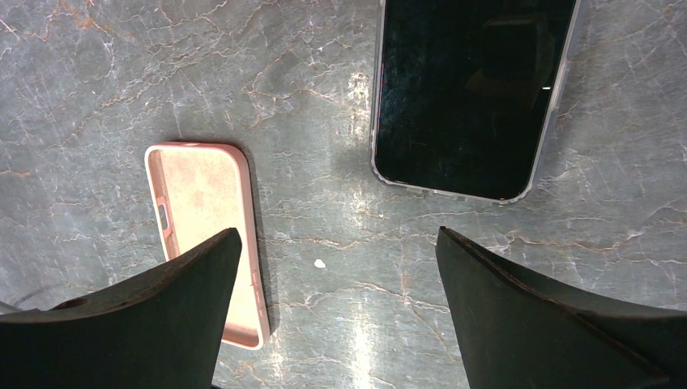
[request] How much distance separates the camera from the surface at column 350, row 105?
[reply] 17.7 centimetres
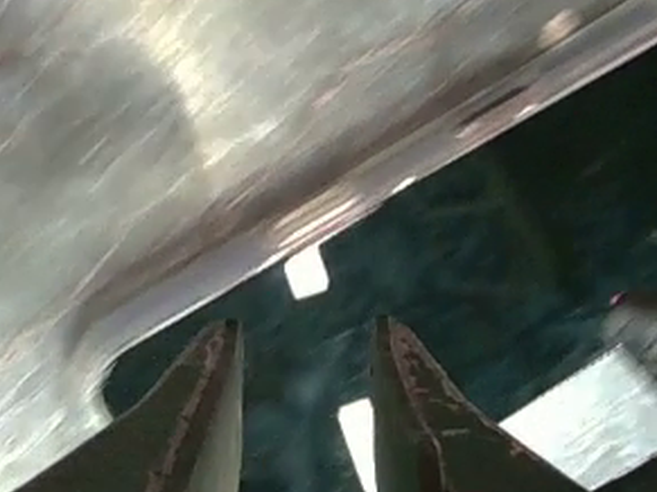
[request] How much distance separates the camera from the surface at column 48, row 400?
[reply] 18.8 centimetres
